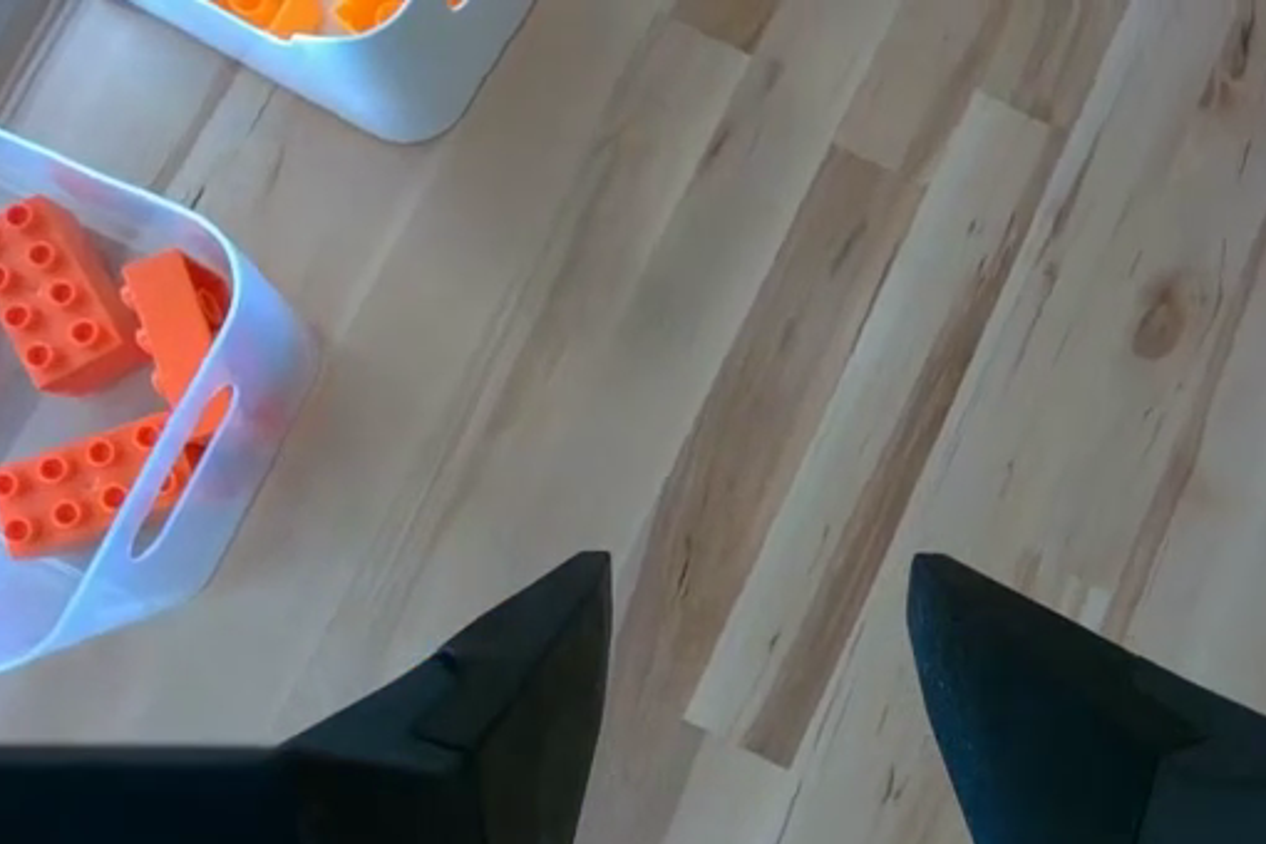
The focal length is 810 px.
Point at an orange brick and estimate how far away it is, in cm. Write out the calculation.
Position in the image: (31, 256)
Opposite edges: (5, 209), (102, 385)
Size in pixels = sqrt((102 - 5)^2 + (385 - 209)^2) = 201 px
True size ≈ 6.5 cm
Depth = focal length * true size / size in pixels = 810 * 6.5 / 201 = 26.2 cm
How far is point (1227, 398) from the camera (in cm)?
31.7
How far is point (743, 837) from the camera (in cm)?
28.5
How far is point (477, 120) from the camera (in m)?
0.31
